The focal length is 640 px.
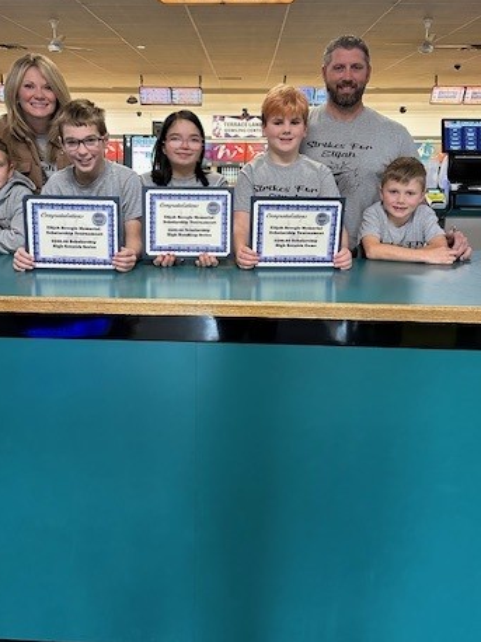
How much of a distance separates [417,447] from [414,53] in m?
8.89

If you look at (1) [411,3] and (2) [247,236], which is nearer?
(2) [247,236]

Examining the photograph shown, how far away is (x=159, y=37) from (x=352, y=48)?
6.32 m

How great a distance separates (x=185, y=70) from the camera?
11.0 meters

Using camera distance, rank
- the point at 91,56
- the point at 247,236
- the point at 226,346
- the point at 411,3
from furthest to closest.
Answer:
the point at 91,56 → the point at 411,3 → the point at 247,236 → the point at 226,346

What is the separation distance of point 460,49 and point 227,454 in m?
8.93

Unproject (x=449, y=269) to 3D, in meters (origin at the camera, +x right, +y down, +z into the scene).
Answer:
(0.58, -0.14, 1.80)

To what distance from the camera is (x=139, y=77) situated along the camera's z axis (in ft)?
39.0

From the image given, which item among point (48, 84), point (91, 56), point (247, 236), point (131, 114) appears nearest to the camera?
point (247, 236)

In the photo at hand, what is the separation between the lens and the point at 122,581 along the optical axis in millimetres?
1679

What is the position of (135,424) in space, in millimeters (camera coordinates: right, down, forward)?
(-257, 250, 1563)

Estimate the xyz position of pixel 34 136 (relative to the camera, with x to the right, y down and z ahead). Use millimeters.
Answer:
(-774, -692, 2331)

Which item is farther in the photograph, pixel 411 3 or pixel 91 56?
pixel 91 56

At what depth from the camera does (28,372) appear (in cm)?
152

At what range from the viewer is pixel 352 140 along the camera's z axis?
7.84ft

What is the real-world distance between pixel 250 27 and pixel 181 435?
6.78 meters

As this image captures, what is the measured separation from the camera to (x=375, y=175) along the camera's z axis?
7.82ft

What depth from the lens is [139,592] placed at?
1686 millimetres

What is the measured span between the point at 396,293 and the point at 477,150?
5.64 m

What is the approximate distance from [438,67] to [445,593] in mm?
10540

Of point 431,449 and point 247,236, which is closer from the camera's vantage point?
point 431,449

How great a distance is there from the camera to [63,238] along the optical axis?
1646 mm

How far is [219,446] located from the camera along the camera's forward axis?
1.58 meters
